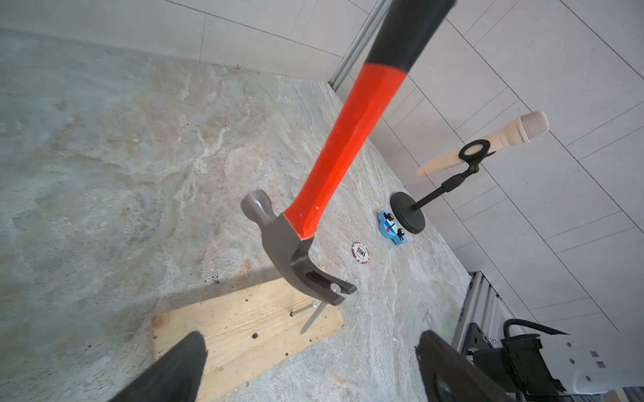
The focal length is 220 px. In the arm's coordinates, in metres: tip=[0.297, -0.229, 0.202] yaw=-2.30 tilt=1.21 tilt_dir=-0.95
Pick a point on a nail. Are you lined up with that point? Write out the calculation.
Nail: pixel (315, 315)
Where the gripper would land if lowered vertically: (225, 372)
Offset right in the picture ≈ 0.079 m
Offset up in the picture ≈ 0.050 m
Picture right, in the arm's axes = (cos(yaw), sin(yaw)) = (cos(-2.30), sin(-2.30)) = (-0.666, -0.746)
Picture up, in the arm's axes = (-sin(yaw), cos(yaw)) = (0.746, -0.666)
Move = offset right · picture right + offset up · picture up = 0.079 · (-0.666, -0.746) + 0.050 · (0.746, -0.666) = (-0.015, -0.092) m
Goal = tip + move = (0.297, -0.229) + (-0.015, -0.092) = (0.282, -0.321) m
Length of the move = √((-0.015)² + (-0.092)²) = 0.093 m
Lined up (within 0.02 m)? 0.093 ≥ 0.02, so no
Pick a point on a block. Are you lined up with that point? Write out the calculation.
Block: pixel (237, 330)
Where the gripper would land if lowered vertically: (225, 372)
Offset right in the picture ≈ 0.004 m
Offset up in the picture ≈ 0.032 m
Picture right, in the arm's axes = (cos(yaw), sin(yaw)) = (cos(-2.30), sin(-2.30)) = (-0.666, -0.746)
Picture up, in the arm's axes = (-sin(yaw), cos(yaw)) = (0.746, -0.666)
Move = offset right · picture right + offset up · picture up = 0.004 · (-0.666, -0.746) + 0.032 · (0.746, -0.666) = (0.021, -0.024) m
Goal = tip + move = (0.297, -0.229) + (0.021, -0.024) = (0.318, -0.253) m
Length of the move = √(0.021² + (-0.024)²) = 0.032 m
Lined up (within 0.02 m)? 0.032 ≥ 0.02, so no
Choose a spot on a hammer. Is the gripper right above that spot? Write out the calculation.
Hammer: pixel (278, 250)
Where the gripper would land if lowered vertically: (225, 372)
Offset right in the picture ≈ -0.005 m (as if seen from straight overhead; perspective puts the point's pixel right of the landing spot)
Offset up in the picture ≈ 0.056 m
Picture right, in the arm's axes = (cos(yaw), sin(yaw)) = (cos(-2.30), sin(-2.30)) = (-0.666, -0.746)
Picture up, in the arm's axes = (-sin(yaw), cos(yaw)) = (0.746, -0.666)
Move = offset right · picture right + offset up · picture up = -0.005 · (-0.666, -0.746) + 0.056 · (0.746, -0.666) = (0.045, -0.034) m
Goal = tip + move = (0.297, -0.229) + (0.045, -0.034) = (0.342, -0.263) m
Length of the move = √(0.045² + (-0.034)²) = 0.056 m
Lined up (within 0.02 m)? 0.056 ≥ 0.02, so no
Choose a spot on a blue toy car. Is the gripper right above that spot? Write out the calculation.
Blue toy car: pixel (391, 227)
Where the gripper would land if lowered vertically: (225, 372)
Offset right in the picture ≈ 0.293 m
Offset up in the picture ≈ 0.254 m
Picture right, in the arm's axes = (cos(yaw), sin(yaw)) = (cos(-2.30), sin(-2.30)) = (-0.666, -0.746)
Picture up, in the arm's axes = (-sin(yaw), cos(yaw)) = (0.746, -0.666)
Move = offset right · picture right + offset up · picture up = 0.293 · (-0.666, -0.746) + 0.254 · (0.746, -0.666) = (-0.006, -0.388) m
Goal = tip + move = (0.297, -0.229) + (-0.006, -0.388) = (0.291, -0.617) m
Length of the move = √((-0.006)² + (-0.388)²) = 0.388 m
Lined up (within 0.02 m)? 0.388 ≥ 0.02, so no
